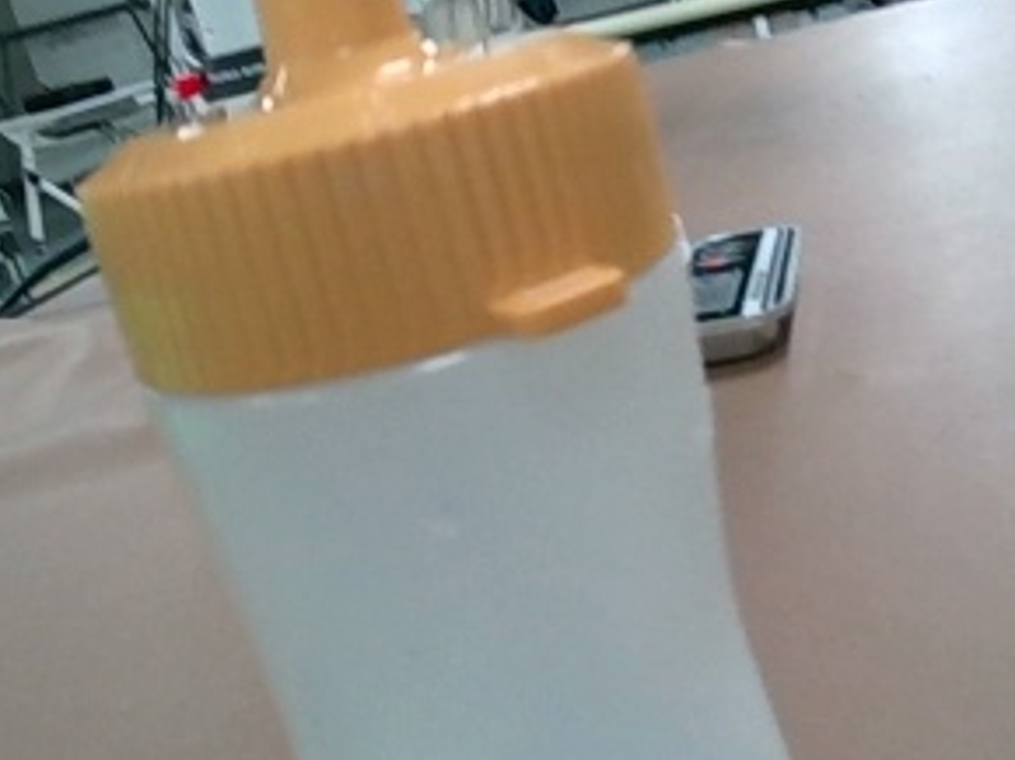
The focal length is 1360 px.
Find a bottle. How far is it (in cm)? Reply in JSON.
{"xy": [400, 288], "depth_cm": 10.2}
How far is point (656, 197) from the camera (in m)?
0.115
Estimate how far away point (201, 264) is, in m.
0.105
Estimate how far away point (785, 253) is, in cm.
59.1
